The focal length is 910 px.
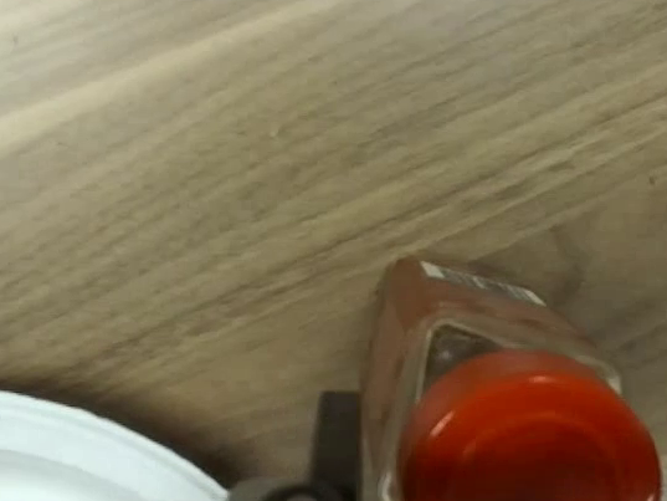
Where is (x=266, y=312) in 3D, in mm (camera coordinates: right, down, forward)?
(-18, 17, 252)

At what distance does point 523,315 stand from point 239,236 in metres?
0.09

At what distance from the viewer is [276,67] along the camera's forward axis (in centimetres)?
24.1

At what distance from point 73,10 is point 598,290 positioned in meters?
0.16

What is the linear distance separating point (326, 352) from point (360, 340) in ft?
0.03

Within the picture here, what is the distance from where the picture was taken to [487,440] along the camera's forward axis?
0.476 feet

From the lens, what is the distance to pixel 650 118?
0.24 m

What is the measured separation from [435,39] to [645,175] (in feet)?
0.22

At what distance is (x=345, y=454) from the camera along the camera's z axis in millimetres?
135

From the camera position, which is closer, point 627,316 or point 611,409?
point 611,409

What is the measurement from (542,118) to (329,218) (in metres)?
0.06

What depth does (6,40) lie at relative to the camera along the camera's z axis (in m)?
0.24

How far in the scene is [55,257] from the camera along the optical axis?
0.25 metres

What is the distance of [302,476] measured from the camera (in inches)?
10.23

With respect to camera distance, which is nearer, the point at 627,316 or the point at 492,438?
the point at 492,438

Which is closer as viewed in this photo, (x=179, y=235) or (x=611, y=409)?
(x=611, y=409)

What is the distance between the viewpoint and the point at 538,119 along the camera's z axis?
244 mm

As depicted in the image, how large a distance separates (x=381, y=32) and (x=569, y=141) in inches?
2.27

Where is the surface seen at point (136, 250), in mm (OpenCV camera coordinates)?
(-53, 0, 248)

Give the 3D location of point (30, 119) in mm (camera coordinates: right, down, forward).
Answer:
(-78, -33, 243)

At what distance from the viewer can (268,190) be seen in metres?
0.25
